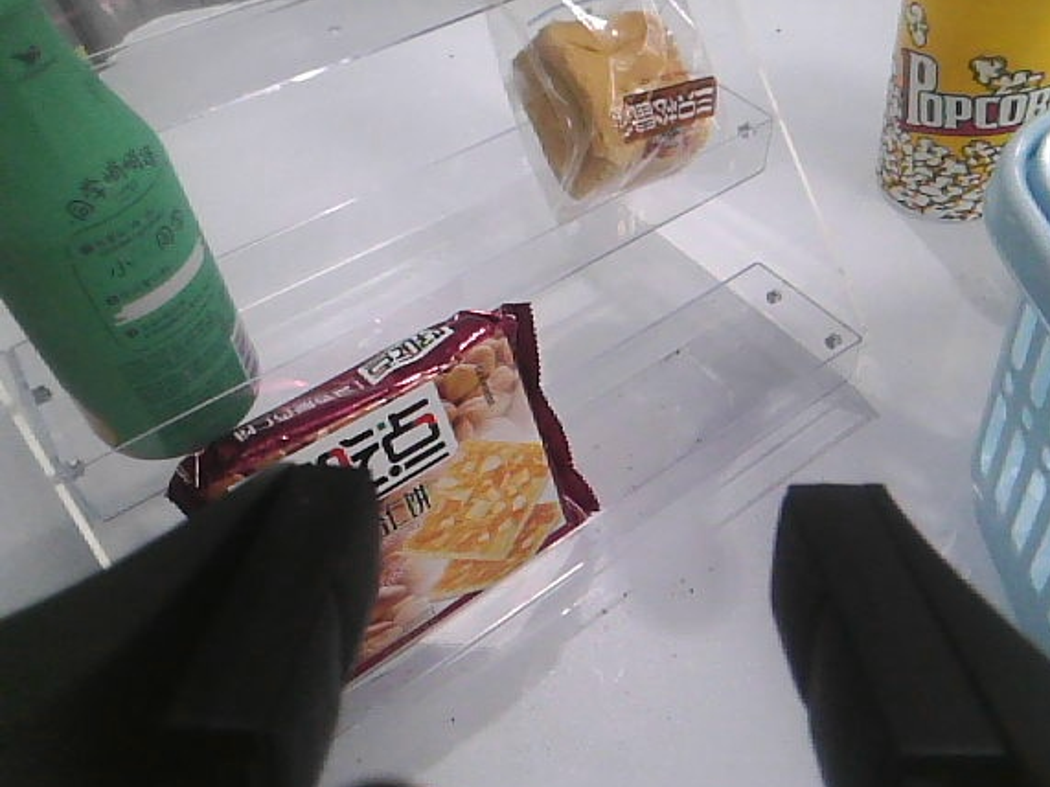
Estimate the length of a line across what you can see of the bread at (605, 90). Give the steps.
Actual span ≈ 7.4 cm
Opposite edges: (578, 20), (640, 178)
Apparent span = √((640 − 578)² + (178 − 20)²) = 170 px
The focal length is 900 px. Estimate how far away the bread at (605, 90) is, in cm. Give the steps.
Depth = focal length × actual span / apparent span = 900 × 7.4 / 170 = 39.2 cm
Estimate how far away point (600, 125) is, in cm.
38.9
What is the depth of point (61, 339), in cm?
29.9
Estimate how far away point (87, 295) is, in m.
0.287
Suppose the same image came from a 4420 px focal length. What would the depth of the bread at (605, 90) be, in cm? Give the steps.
Depth = focal length × actual span / apparent span = 4420 × 7.4 / 170 = 192.4 cm
